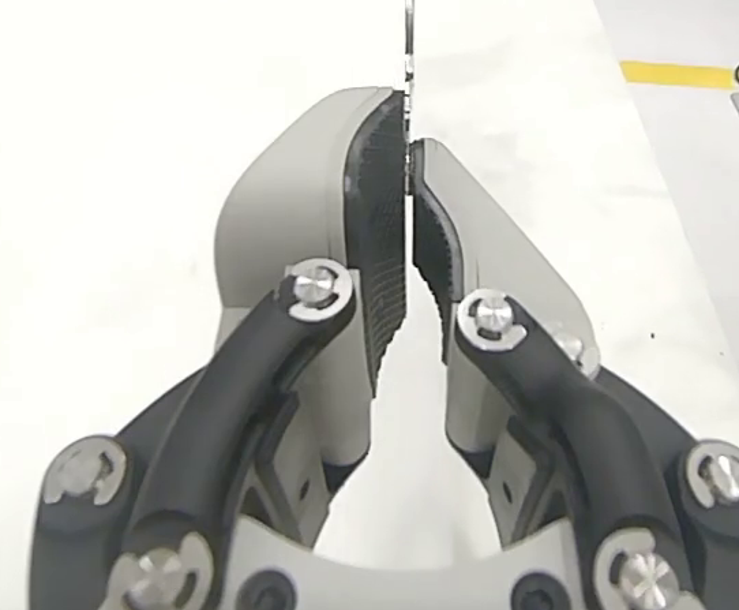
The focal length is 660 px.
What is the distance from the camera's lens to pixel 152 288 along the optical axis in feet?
1.12

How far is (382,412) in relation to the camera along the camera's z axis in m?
0.31

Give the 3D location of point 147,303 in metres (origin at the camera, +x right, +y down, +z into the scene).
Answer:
(-0.109, -0.001, 0.336)

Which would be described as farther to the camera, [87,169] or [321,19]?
[321,19]

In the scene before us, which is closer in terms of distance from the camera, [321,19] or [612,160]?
[612,160]

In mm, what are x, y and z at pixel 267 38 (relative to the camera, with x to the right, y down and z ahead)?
(-81, -205, 484)

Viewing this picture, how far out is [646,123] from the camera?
148.7 centimetres

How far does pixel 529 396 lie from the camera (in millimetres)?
89

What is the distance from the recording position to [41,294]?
1.108 feet

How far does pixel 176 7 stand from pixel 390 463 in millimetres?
410

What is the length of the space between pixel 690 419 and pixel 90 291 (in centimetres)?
29.9

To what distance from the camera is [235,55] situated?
46.7 centimetres

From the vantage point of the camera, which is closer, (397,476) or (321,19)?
(397,476)

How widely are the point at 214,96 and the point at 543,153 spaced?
0.751ft

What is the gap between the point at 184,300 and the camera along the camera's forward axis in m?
0.34

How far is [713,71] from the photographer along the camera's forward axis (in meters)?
1.61

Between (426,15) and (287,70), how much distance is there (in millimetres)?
147
